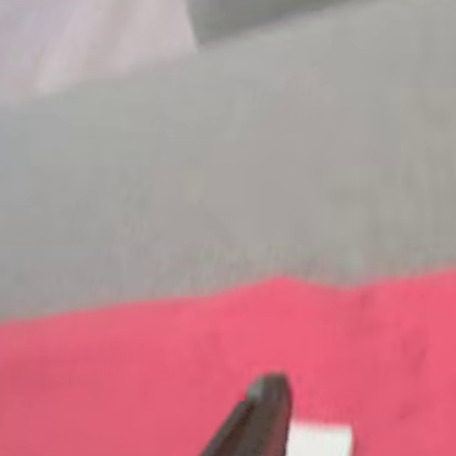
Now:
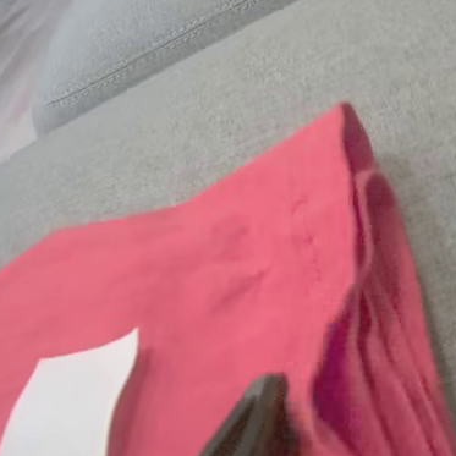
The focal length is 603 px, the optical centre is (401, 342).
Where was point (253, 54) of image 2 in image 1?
[434, 81]
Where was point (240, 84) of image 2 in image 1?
[420, 124]
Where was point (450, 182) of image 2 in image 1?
out of view
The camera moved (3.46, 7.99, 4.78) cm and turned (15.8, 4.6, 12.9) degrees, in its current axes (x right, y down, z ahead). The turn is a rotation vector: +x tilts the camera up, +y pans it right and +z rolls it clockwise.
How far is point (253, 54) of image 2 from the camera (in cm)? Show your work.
In image 1: (434, 81)
Lens distortion: small
Corrected for the turn = (434, 81) rotated by (-15.8, -4.6, -12.9) degrees = (348, 265)
Parallax in y = 265 - 54 = 211 px
Pixels from centre = 265 - 342 = -77 px
Depth = (focal length * move down - pixels from centre * move ahead) / parallax = (603 * 7.99 - (-77) * 4.78) / 211 = (4817.97 - (-368.06)) / 211 = 5186.03 / 211 = 24.6 cm
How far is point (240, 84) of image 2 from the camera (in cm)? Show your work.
In image 1: (420, 124)
Lens distortion: small
Corrected for the turn = (420, 124) rotated by (-15.8, -4.6, -12.9) degrees = (344, 304)
Parallax in y = 304 - 84 = 220 px
Pixels from centre = 304 - 342 = -38 px
Depth = (focal length * move down - pixels from centre * move ahead) / parallax = (603 * 7.99 - (-38) * 4.78) / 220 = (4817.97 - (-181.64)) / 220 = 4999.61 / 220 = 22.7 cm
